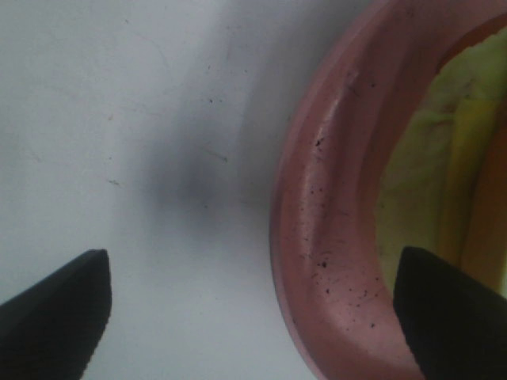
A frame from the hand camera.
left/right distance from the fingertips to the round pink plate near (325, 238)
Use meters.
right: 0.031

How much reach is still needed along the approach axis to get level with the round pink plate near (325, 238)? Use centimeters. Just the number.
4.5

